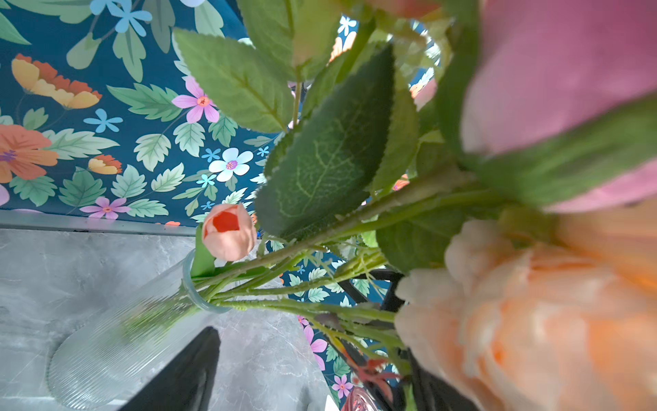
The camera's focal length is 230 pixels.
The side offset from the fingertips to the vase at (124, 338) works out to 19.2 centimeters left.
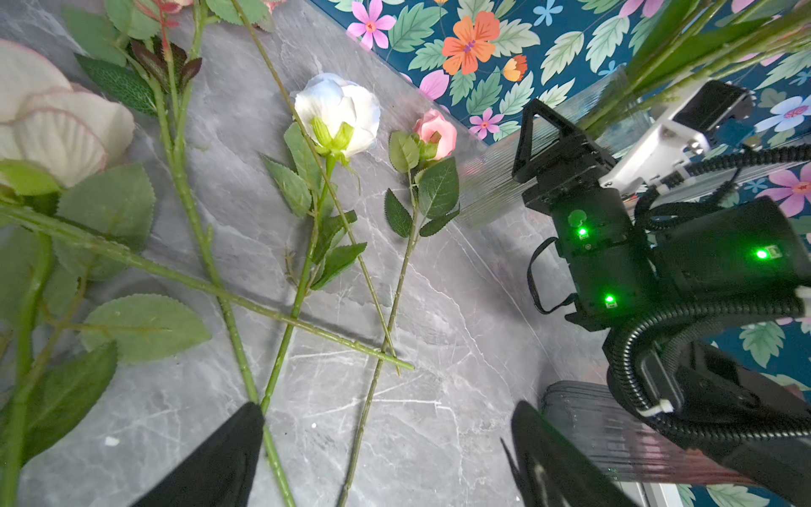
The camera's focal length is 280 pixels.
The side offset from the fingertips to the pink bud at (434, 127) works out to 5.0 centimeters right.
